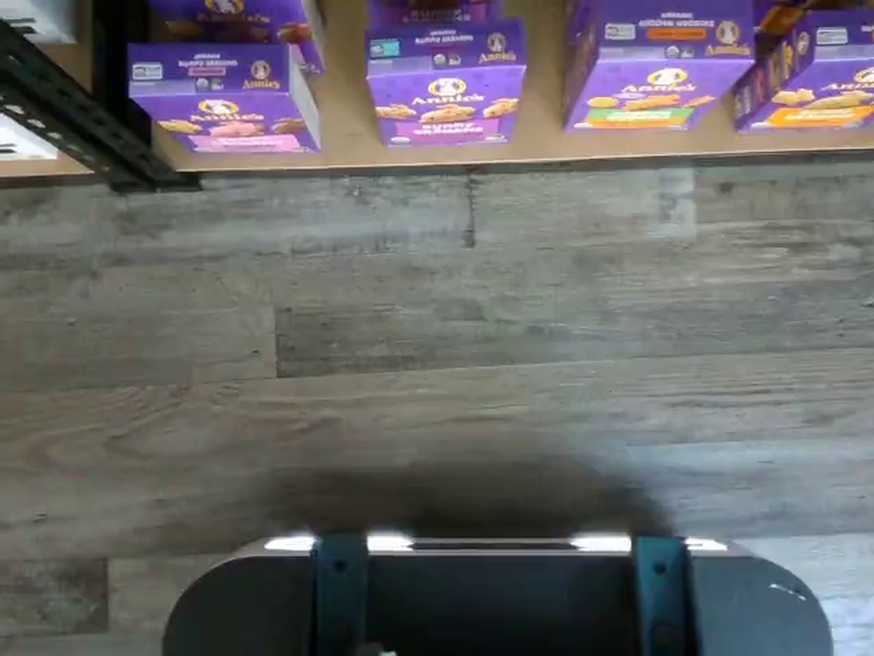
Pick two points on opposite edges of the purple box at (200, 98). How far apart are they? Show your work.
Real size ≈ 17.0 cm
Edge pixels: (133, 98), (312, 98)
Apparent size = 312 - 133 = 179 px
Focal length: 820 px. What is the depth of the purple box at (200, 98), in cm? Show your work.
Depth = focal length * real size / apparent size = 820 * 17.0 / 179 = 77.9 cm
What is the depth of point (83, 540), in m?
0.950
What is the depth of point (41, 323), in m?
0.971
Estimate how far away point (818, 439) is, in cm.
95.6
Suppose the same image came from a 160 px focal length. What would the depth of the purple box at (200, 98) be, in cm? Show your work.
Depth = focal length * real size / apparent size = 160 * 17.0 / 179 = 15.2 cm
